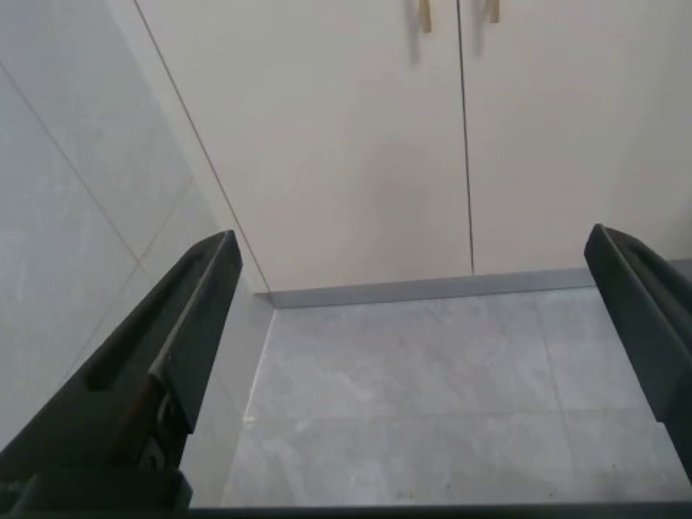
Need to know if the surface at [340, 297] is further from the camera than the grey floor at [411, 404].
yes
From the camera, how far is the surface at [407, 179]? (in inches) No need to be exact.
30 inches or so.
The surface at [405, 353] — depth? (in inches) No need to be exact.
Somewhere near 37 inches.
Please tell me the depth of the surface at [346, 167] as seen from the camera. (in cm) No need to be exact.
About 76 centimeters from the camera.
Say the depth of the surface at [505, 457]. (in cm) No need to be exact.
Roughly 74 centimeters from the viewpoint.
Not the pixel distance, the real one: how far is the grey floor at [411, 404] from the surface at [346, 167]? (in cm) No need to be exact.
About 44 centimeters.
